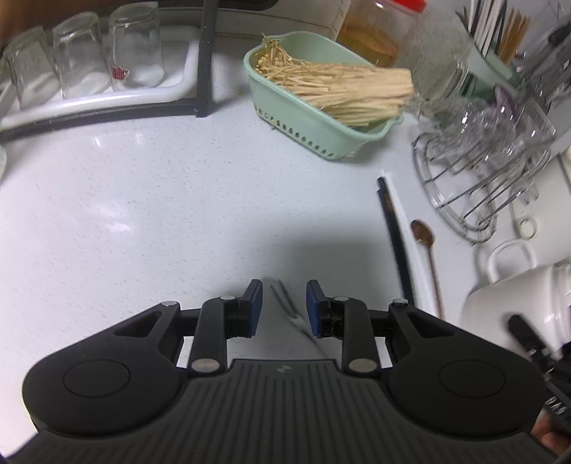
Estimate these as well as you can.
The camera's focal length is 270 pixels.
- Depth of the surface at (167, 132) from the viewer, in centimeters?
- 21.1 centimeters
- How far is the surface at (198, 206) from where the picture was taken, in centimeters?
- 19.3 centimeters
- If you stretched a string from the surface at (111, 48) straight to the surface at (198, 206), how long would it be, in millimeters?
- 178 millimeters
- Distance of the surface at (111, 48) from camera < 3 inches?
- No
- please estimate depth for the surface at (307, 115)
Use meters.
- 0.189 meters
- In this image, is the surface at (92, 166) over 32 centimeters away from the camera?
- No
